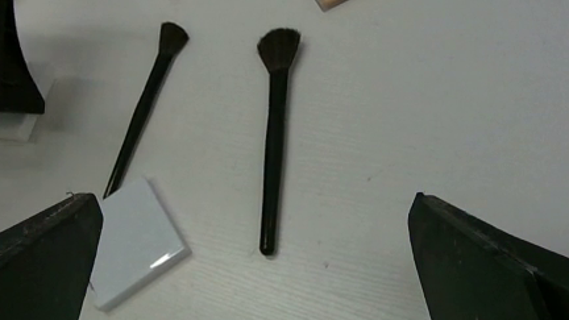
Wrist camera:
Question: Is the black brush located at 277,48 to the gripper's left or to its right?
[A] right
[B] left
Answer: A

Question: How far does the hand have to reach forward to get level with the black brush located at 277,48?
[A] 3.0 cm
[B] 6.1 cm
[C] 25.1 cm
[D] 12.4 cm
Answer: C

